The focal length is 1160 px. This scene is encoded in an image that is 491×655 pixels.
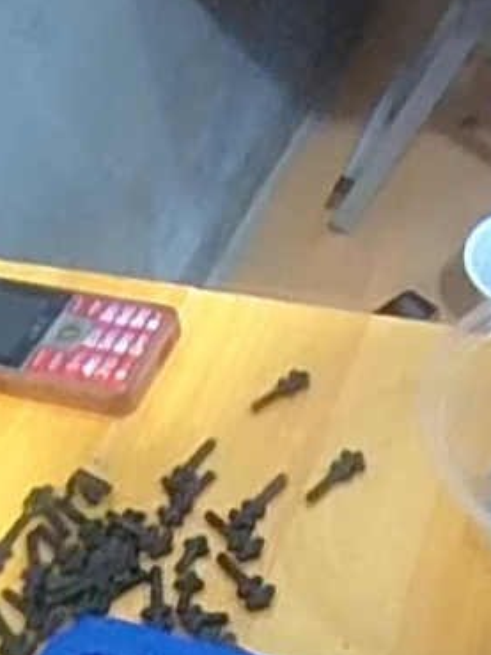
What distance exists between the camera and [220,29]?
4.410 feet

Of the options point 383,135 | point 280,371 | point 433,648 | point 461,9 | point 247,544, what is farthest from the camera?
point 383,135

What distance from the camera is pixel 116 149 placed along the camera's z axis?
3.735 feet

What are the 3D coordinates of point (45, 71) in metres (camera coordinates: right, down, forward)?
(-0.174, -0.220, 1.000)

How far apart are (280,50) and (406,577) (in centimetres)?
106.4

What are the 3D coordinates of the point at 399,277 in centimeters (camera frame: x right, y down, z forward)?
(18.7, -6.0, 141.0)

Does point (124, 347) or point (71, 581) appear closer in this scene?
point (71, 581)

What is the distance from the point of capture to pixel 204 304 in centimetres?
56.7

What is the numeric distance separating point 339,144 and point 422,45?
204 mm

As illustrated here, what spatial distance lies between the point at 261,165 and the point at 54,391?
3.078 ft

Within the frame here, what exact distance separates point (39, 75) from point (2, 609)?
62.8 centimetres

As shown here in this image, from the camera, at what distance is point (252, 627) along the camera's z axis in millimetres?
435

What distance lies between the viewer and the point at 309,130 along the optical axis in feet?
4.992

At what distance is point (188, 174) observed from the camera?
4.233ft

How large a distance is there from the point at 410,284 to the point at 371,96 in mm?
258

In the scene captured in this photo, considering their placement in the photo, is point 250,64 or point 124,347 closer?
point 124,347

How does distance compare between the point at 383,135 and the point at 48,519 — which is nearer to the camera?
the point at 48,519

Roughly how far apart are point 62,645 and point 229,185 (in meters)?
1.028

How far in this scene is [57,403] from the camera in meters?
0.534

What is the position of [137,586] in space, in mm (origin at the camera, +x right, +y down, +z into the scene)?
(-40, 95, 458)

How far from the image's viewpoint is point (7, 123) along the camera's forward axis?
0.959 meters

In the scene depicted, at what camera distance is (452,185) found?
1.414m

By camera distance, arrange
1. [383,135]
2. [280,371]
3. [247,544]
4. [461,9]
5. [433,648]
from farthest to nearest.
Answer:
1. [383,135]
2. [461,9]
3. [280,371]
4. [247,544]
5. [433,648]
